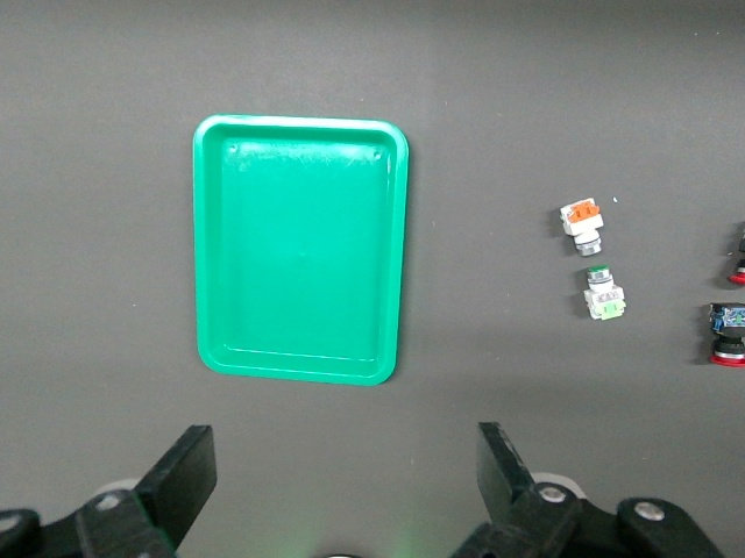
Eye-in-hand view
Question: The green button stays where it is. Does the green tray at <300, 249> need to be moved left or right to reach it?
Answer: right

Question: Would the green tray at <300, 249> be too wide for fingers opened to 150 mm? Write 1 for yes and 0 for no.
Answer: 1

